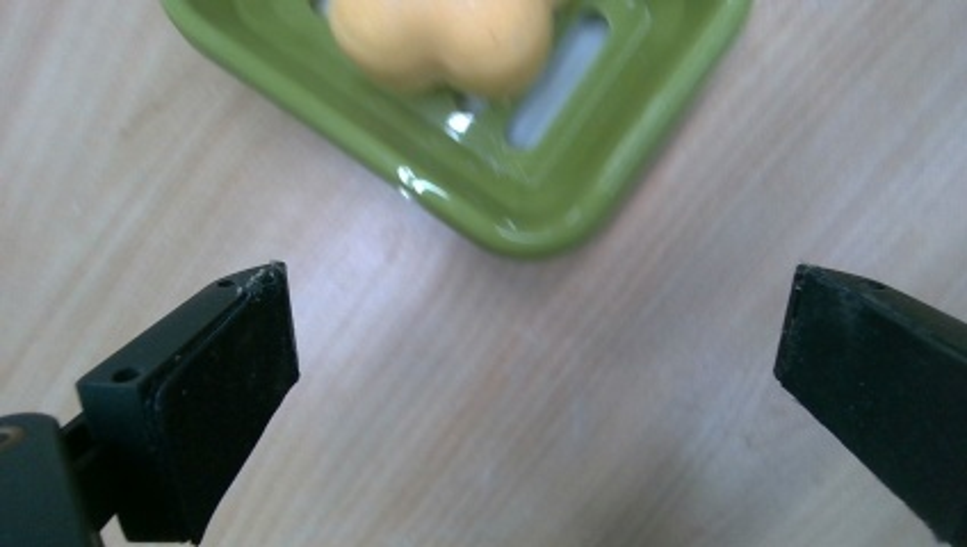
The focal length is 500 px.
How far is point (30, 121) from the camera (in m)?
0.17
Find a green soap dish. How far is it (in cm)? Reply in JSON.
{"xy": [527, 197], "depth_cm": 13.7}
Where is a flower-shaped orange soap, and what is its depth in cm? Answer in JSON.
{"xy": [470, 44], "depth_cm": 10.5}
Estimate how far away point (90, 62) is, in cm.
16.3
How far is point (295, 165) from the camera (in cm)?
16.0
